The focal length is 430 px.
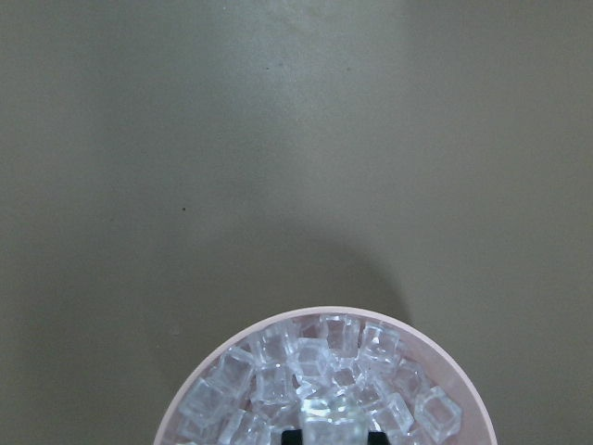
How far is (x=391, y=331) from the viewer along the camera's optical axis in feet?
0.86

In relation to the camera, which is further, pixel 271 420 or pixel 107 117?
pixel 107 117

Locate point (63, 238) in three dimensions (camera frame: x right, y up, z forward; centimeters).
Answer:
(-17.5, -1.3, 32.0)

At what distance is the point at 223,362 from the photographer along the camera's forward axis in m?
0.25

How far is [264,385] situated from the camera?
26.0 centimetres

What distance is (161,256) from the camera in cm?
32.6

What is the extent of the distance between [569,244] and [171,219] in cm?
32.5

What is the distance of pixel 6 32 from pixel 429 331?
15.74 inches

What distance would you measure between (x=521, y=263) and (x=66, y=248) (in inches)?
14.11

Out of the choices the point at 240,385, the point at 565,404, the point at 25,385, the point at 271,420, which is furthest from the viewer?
the point at 565,404

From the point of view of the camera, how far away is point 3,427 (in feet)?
1.02

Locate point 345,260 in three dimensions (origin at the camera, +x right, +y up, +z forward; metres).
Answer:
(0.038, -0.031, 0.339)

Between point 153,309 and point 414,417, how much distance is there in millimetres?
200

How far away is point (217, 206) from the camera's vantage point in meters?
0.33

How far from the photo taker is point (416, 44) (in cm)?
35.3

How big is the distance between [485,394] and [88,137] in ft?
1.22

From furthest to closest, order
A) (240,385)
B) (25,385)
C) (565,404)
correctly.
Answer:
(565,404)
(25,385)
(240,385)

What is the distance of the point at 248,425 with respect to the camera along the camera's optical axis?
27.2 centimetres

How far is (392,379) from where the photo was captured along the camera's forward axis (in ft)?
0.90

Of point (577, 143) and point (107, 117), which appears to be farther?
point (577, 143)

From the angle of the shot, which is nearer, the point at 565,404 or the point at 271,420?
the point at 271,420

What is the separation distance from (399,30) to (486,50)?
7.6 centimetres

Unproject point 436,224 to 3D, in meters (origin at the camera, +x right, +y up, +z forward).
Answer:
(0.113, -0.003, 0.347)
